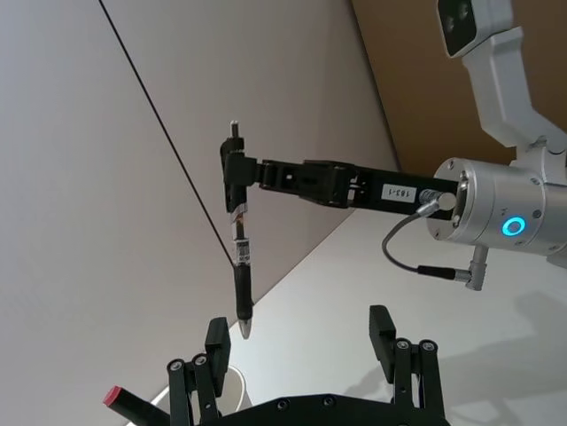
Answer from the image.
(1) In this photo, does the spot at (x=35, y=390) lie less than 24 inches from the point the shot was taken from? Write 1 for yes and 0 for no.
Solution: 1
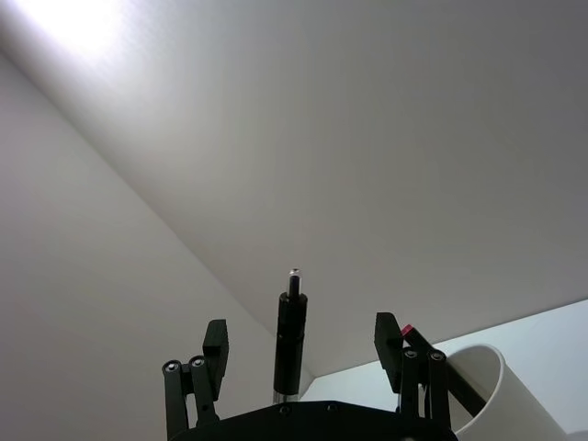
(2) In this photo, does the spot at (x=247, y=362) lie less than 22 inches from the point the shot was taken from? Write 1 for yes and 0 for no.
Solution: 0
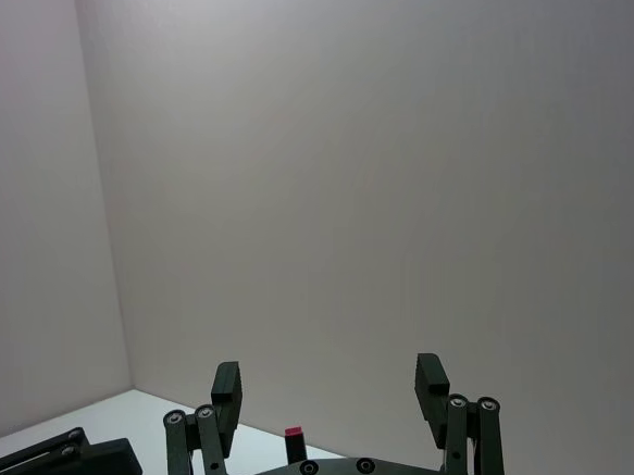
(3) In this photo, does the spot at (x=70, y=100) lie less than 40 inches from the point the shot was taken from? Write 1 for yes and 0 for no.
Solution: 1
